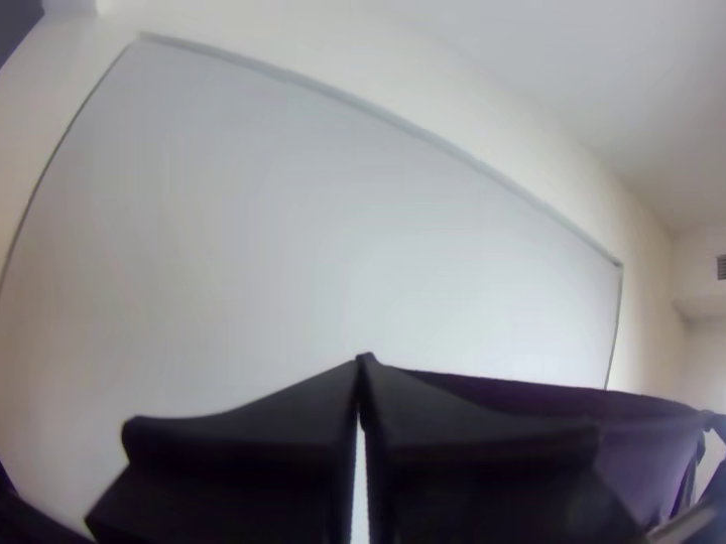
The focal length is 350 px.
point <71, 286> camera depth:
585 millimetres.
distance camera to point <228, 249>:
702 millimetres.
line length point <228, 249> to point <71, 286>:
403 millimetres.
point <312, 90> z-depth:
814 millimetres.
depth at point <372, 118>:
846 millimetres.
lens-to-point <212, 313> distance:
672 millimetres.
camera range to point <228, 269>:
696 millimetres.
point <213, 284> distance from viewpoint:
682 millimetres.
